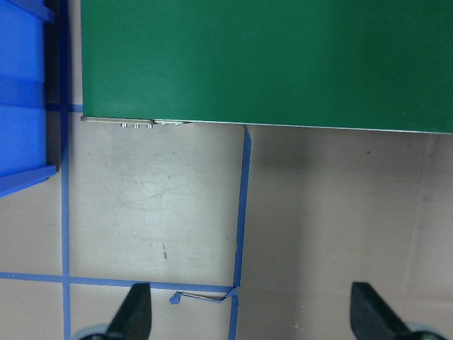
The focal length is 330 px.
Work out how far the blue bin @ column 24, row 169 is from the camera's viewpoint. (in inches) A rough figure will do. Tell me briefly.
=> Close to 15 in.
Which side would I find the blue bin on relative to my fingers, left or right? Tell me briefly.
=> Left, that's it.
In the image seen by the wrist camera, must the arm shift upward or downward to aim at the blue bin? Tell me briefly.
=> Should be up.
